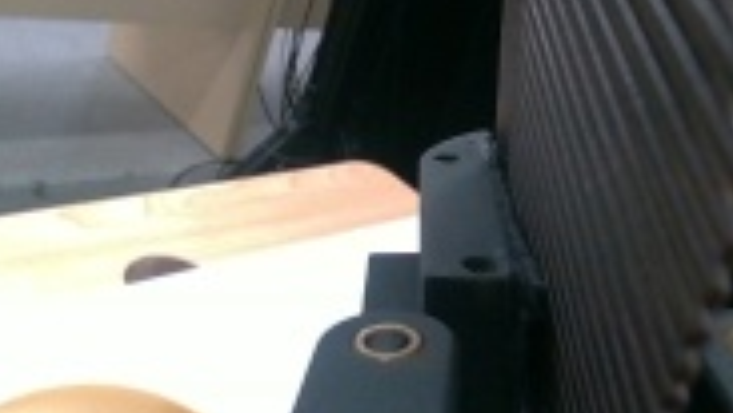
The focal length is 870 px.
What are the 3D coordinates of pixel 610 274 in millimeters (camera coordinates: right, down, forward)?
(19, 5, 67)

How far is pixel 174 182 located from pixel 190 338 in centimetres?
152.1

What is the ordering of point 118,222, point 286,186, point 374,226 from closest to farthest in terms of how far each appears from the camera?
point 118,222 → point 374,226 → point 286,186

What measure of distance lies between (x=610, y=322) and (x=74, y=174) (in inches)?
73.77

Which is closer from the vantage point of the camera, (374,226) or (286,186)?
(374,226)

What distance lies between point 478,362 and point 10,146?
6.289 ft

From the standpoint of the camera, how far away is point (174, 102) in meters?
2.16

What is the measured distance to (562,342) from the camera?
8.1 cm

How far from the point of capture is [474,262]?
9.2 centimetres

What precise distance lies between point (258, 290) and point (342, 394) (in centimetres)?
41.9

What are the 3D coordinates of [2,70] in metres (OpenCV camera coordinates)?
(-0.860, -0.324, 2.126)

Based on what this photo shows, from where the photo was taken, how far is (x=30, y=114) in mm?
1993

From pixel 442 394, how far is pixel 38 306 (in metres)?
0.39

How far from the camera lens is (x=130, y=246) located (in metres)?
0.51

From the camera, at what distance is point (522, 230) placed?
9.7 centimetres

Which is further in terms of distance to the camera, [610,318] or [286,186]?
[286,186]

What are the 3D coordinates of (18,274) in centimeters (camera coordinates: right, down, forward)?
(-17.9, 3.5, 46.3)

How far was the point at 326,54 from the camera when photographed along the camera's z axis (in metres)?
1.58

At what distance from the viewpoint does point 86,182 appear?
1.82m

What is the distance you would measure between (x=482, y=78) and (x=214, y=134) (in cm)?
83.2

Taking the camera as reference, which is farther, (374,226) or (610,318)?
(374,226)

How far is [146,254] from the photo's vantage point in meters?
0.51

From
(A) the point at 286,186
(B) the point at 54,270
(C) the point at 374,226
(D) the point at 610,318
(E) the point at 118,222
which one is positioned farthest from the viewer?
(A) the point at 286,186
